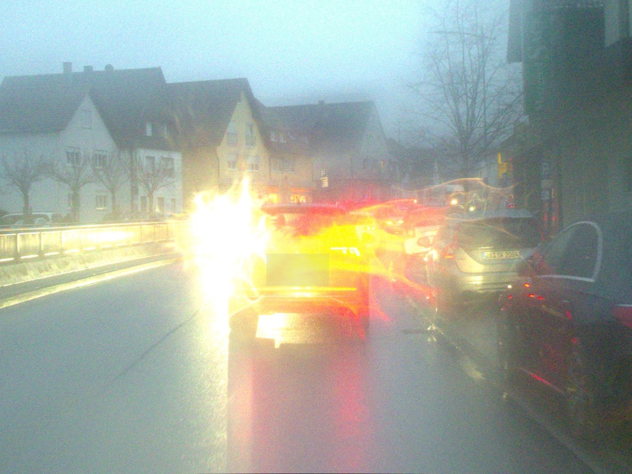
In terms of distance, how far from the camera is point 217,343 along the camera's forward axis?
52.7 ft

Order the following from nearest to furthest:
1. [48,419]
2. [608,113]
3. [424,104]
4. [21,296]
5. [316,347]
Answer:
[48,419], [316,347], [21,296], [424,104], [608,113]

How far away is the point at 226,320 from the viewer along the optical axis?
16.3 meters

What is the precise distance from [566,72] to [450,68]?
13.1 metres

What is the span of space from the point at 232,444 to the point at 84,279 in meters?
19.4

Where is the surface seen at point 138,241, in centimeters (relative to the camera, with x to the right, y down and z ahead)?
(-503, 12, 3823)

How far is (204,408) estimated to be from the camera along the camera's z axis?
1044 centimetres

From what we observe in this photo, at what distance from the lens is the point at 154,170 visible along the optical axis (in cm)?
7764

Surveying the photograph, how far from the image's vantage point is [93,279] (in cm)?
2782

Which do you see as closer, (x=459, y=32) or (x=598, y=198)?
(x=459, y=32)

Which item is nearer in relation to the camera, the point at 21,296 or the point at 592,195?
the point at 21,296

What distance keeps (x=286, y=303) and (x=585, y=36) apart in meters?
21.6

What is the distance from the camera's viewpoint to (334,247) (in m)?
16.3

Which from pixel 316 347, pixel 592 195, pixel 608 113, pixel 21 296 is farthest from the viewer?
pixel 592 195

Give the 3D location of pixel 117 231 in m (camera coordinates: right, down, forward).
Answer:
(-5.21, -0.14, 35.54)

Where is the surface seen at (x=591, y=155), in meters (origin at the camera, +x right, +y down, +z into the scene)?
(6.54, -1.93, 32.21)

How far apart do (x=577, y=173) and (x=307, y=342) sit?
59.7 feet

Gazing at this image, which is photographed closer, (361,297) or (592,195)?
(361,297)

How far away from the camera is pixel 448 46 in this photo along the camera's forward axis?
25518 mm

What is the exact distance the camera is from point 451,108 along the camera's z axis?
967 inches

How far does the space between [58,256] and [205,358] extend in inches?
599

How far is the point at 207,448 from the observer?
890cm

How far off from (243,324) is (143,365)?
9.43 ft
